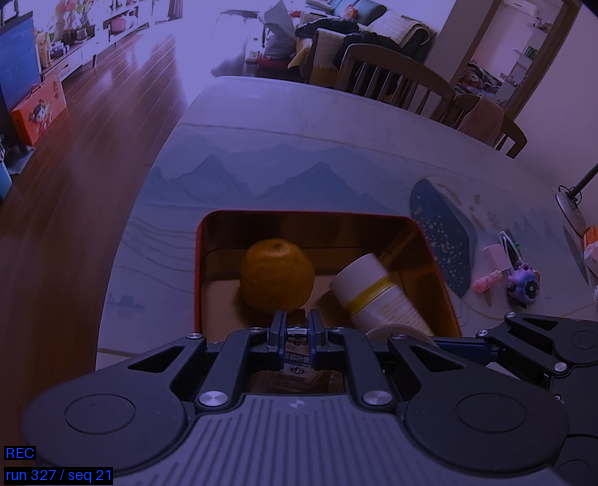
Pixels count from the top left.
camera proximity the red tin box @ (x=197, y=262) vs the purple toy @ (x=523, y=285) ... red tin box
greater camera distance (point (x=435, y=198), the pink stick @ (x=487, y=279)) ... point (x=435, y=198)
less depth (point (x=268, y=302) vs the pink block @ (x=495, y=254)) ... point (x=268, y=302)
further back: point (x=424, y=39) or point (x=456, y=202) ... point (x=424, y=39)
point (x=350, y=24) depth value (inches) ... 65.8
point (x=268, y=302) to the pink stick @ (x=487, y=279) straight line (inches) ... 10.8
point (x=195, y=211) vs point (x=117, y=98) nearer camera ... point (x=195, y=211)
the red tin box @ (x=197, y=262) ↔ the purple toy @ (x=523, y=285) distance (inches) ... 14.6
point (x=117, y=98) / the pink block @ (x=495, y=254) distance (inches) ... 92.2
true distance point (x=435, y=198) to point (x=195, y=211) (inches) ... 12.7
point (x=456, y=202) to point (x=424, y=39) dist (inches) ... 75.6
